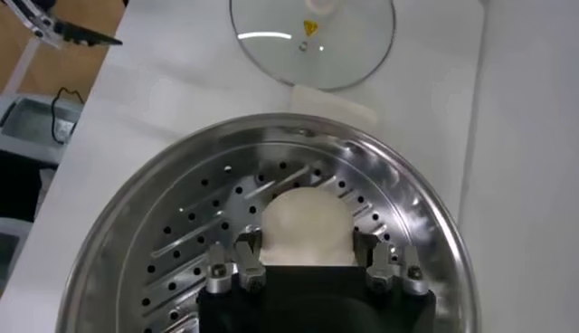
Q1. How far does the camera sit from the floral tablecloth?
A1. The camera can't see the floral tablecloth from here.

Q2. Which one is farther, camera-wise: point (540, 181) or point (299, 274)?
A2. Point (540, 181), it's more distant.

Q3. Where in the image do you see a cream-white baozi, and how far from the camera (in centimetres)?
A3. (303, 222), 24 cm

